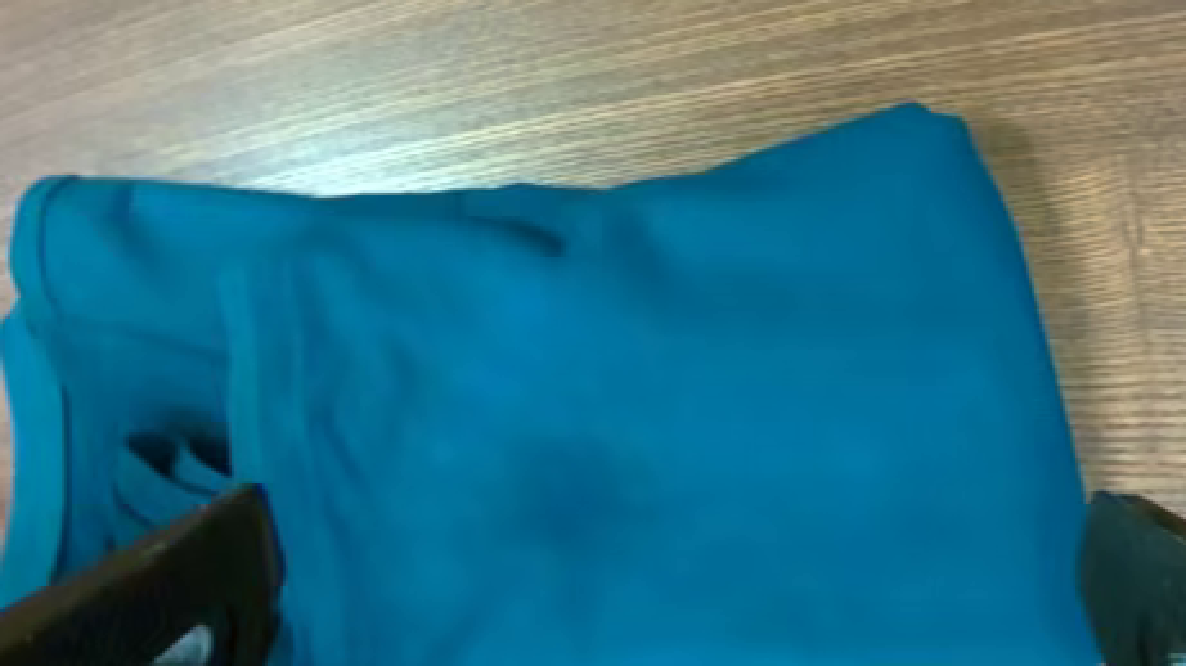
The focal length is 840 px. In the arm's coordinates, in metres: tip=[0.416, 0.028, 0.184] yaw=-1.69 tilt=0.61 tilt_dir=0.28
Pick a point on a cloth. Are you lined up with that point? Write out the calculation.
Cloth: at (644, 430)
Where the gripper would land if lowered vertically: (846, 405)
Gap right in the picture: about -0.068 m
Gap up in the picture: about -0.011 m
Picture right, in the arm's axes = (cos(yaw), sin(yaw)) = (cos(-1.69), sin(-1.69)) = (-0.119, -0.993)
Picture up, in the arm's axes = (-sin(yaw), cos(yaw)) = (0.993, -0.119)
Move = gap right * picture right + gap up * picture up = -0.068 * (-0.119, -0.993) + (-0.011) * (0.993, -0.119) = (-0.003, 0.069) m
Target = tip + move = (0.416, 0.028) + (-0.003, 0.069) = (0.413, 0.097) m
Distance to move = sqrt((-0.003)^2 + 0.069^2) = 0.069 m
Lined up (within 0.02 m)? 0.069 >= 0.02, so no
